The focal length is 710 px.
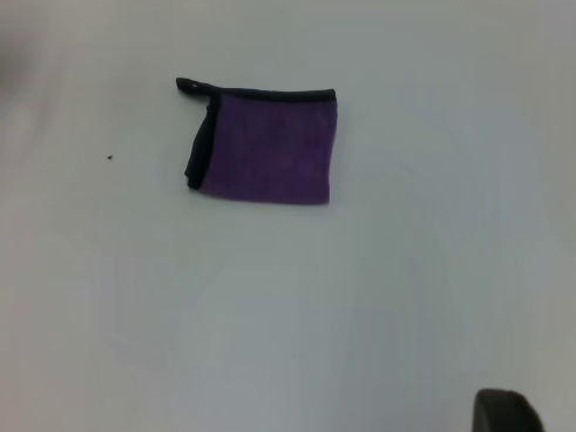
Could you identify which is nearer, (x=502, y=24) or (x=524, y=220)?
(x=524, y=220)

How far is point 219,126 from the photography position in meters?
0.594

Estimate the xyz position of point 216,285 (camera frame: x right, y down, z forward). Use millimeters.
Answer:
(-52, 51, 521)

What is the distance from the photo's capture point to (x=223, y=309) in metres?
0.511

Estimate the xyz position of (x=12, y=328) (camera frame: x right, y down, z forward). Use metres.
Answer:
(-0.192, 0.078, 0.503)

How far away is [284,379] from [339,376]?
3.8cm

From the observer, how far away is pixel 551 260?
533mm

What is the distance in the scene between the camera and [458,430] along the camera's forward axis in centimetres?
46.2

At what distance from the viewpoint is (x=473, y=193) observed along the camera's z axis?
1.860 feet

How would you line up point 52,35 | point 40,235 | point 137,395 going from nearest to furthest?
point 137,395
point 40,235
point 52,35

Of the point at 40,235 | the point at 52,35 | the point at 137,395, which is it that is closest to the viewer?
the point at 137,395

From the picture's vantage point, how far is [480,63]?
644mm

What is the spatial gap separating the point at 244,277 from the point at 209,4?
294 mm

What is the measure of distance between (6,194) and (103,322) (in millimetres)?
140

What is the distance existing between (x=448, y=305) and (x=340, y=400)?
0.352 feet

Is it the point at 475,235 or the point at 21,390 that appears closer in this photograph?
the point at 21,390

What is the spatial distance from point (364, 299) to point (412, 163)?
0.433 feet

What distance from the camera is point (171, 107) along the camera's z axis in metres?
0.614

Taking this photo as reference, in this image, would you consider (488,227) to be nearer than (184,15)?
Yes

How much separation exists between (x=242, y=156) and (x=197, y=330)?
0.153m

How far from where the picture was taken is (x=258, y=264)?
20.89 inches

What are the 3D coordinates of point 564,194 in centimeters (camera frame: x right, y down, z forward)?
(22.0, -1.7, 56.6)

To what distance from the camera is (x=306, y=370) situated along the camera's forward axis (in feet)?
1.594
